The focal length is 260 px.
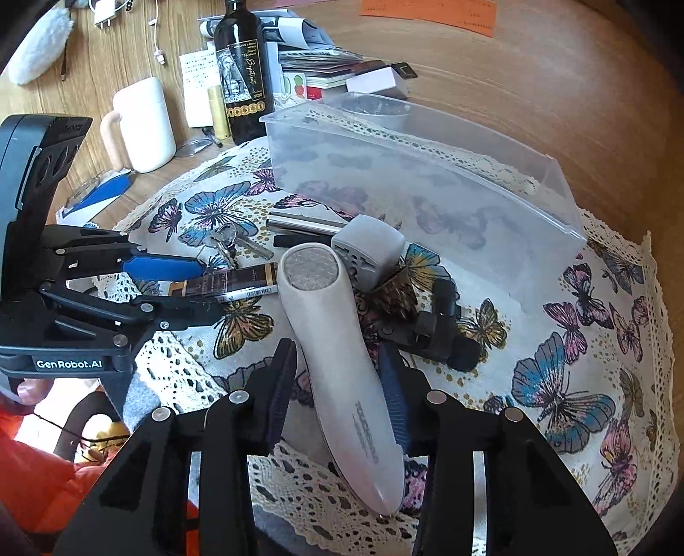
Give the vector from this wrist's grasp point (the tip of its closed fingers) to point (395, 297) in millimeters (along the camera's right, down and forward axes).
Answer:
(32, -29, 15)

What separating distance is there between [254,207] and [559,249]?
238 mm

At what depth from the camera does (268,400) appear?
76 mm

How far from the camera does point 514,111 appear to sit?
25.0cm

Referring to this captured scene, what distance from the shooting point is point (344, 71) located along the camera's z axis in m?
0.284

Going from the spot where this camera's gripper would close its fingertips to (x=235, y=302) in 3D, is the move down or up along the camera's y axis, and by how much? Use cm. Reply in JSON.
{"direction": "up", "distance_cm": 2.5}

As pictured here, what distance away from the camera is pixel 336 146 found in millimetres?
167

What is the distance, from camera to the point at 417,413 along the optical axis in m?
0.072

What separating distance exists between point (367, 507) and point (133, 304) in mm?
144

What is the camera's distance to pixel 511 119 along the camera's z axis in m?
0.263

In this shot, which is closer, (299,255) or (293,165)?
(299,255)

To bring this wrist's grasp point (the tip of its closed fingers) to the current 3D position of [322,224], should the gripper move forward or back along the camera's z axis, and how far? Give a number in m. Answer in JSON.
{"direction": "forward", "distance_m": 0.060}

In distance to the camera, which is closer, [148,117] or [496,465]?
[496,465]

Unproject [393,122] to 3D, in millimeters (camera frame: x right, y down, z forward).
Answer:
(75, -207, 286)

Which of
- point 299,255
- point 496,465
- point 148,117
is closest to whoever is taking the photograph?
point 496,465

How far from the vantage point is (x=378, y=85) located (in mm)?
280

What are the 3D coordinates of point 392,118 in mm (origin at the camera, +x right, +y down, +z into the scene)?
(72, -209, 282)

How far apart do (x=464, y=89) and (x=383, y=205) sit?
0.944ft

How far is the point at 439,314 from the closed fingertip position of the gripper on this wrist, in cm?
6.4

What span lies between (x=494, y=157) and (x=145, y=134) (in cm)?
47.9

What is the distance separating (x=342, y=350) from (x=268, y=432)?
2.13 inches

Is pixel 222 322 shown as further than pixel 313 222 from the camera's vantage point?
No

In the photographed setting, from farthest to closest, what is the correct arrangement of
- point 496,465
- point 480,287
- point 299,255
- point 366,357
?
point 480,287, point 299,255, point 366,357, point 496,465

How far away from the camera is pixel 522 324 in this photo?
150 millimetres

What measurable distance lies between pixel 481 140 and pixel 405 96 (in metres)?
0.159

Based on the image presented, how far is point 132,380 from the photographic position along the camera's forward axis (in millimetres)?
119

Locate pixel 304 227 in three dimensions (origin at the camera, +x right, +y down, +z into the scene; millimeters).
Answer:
(-23, -41, 191)
